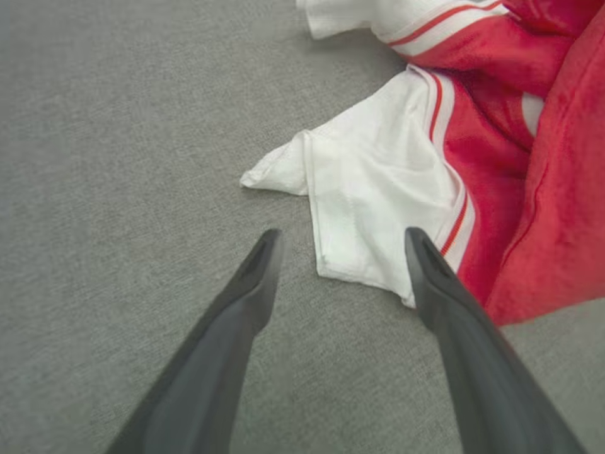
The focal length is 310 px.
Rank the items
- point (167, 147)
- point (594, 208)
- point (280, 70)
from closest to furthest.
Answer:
point (594, 208)
point (167, 147)
point (280, 70)

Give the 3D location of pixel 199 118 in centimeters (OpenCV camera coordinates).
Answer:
(-5.7, -6.1, 17.5)

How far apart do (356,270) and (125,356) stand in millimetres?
105

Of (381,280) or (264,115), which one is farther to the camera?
(264,115)

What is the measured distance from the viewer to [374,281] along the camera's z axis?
0.148 m

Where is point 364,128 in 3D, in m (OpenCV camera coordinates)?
(0.035, -0.055, 0.168)

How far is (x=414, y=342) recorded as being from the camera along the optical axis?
0.145 metres

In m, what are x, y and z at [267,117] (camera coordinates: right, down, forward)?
(-0.020, -0.063, 0.178)

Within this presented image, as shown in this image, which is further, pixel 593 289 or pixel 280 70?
pixel 280 70

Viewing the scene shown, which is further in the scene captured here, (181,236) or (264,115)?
(264,115)

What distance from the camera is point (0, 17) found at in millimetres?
203

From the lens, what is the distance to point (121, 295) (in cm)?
14.1

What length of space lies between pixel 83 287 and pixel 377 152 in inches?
5.93

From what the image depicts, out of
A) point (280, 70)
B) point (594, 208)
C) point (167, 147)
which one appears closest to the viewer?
point (594, 208)

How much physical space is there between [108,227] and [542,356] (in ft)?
0.743

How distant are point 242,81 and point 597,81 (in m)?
0.183

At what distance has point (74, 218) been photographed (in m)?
0.151

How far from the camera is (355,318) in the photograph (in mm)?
146

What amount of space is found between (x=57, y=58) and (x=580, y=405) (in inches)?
13.93

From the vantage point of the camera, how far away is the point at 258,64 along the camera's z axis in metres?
0.193

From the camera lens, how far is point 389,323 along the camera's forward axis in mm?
147

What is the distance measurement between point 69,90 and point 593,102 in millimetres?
268

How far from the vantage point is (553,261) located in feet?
0.399
